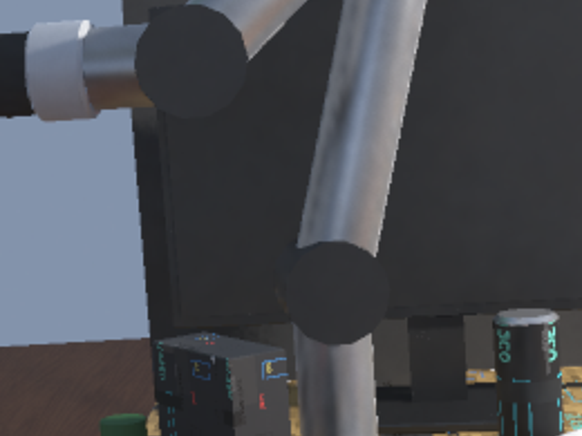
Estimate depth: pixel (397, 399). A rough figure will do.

1.5 meters

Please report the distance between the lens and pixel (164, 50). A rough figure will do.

1.0 meters

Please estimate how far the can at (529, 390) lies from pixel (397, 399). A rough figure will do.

0.3 meters

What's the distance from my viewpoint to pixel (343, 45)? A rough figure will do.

1.1 meters

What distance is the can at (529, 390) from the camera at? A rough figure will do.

1.2 meters

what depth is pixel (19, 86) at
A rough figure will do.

1.0 meters

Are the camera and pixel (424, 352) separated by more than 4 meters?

nope

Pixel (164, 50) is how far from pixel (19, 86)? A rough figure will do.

0.1 meters

